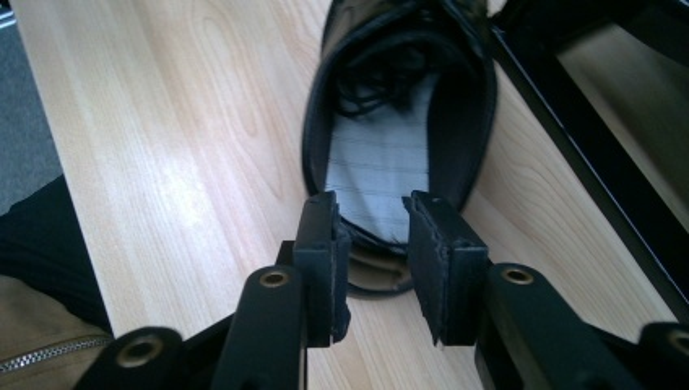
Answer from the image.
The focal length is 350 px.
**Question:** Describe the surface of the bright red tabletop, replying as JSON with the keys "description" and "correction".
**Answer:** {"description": "light wood-grain surface", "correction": "The tabletop is not bright red; it is a pale wood colour."}

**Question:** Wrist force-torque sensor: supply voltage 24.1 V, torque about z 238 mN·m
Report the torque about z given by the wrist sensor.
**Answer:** The torque about z is 238 mN·m.

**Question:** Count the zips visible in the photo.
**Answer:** There is one zip visible.

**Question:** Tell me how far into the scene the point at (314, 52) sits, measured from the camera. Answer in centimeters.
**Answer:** The distance between the lens and the point at (314, 52) is 25.7cm.

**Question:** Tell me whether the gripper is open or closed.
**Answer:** The gripper is open.

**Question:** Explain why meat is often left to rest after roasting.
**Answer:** Resting lets the juices settle back through the meat, so less is lost when it is carved.

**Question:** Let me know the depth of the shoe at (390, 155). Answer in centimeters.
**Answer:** As far as I can tell, the shoe at (390, 155) is 21.1cm from the camera.

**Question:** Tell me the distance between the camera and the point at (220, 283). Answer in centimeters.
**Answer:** The point at (220, 283) lies at roughly 21.7cm from the camera.

